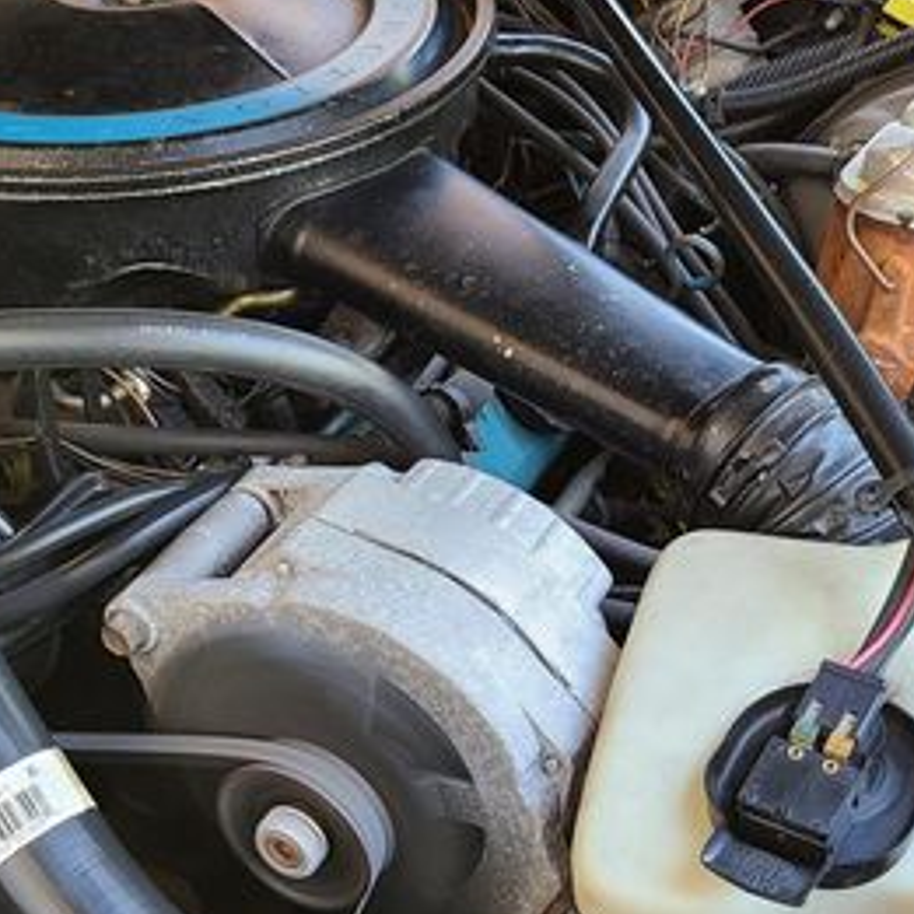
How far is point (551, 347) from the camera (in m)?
0.728
